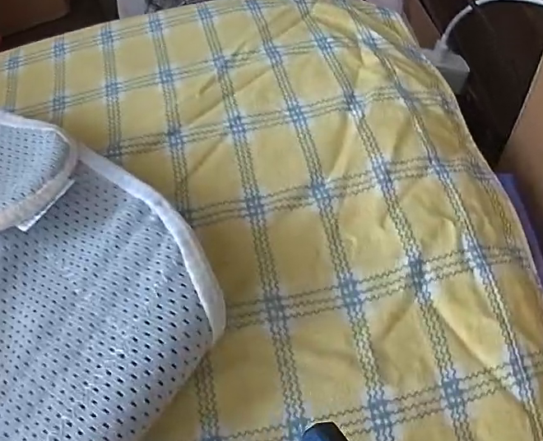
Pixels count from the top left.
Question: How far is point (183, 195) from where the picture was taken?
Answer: 210 mm

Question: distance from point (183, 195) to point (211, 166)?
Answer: 19 mm

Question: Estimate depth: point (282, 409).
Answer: 162 mm

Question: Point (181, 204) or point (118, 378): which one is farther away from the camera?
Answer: point (181, 204)

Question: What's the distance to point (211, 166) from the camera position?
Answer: 219 mm

